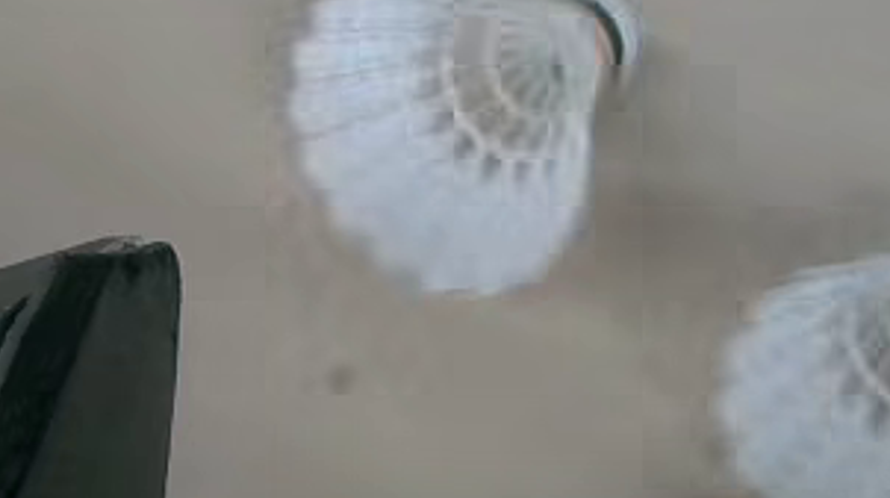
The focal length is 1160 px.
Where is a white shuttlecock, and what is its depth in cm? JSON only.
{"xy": [443, 98], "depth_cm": 23.6}
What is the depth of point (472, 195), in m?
0.224
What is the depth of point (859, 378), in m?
0.200
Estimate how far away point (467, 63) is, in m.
0.242
